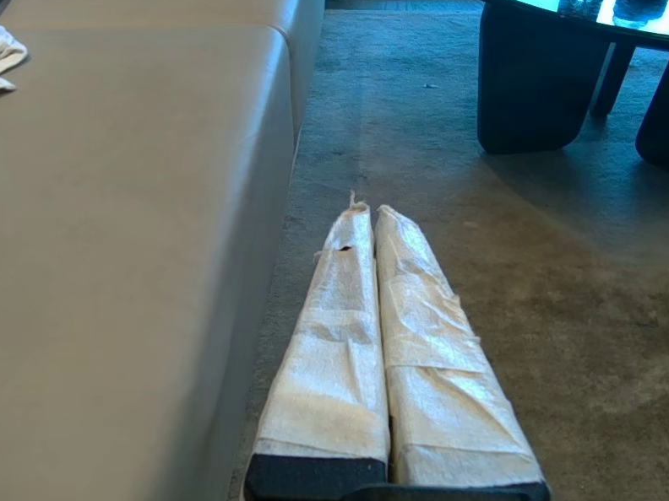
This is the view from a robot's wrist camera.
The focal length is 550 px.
1. Which is nearest the camera out of the surface at (186, 293) and the surface at (180, 88)?
The surface at (186, 293)
2. How far is the surface at (1, 141) from me, looking through this camera?
60.5 centimeters
3. Is the sofa near (75, 278) or the surface at (27, 37) the nearer one?
The sofa near (75, 278)
4. Would you say the surface at (464, 236) or the surface at (637, 152) is farther from the camera?
The surface at (637, 152)
5. Could you estimate how far the surface at (56, 12) is from the camera?
91.9 centimeters
6. Calculate the distance from the surface at (56, 12) to the sofa near (75, 278).
69.6 centimeters
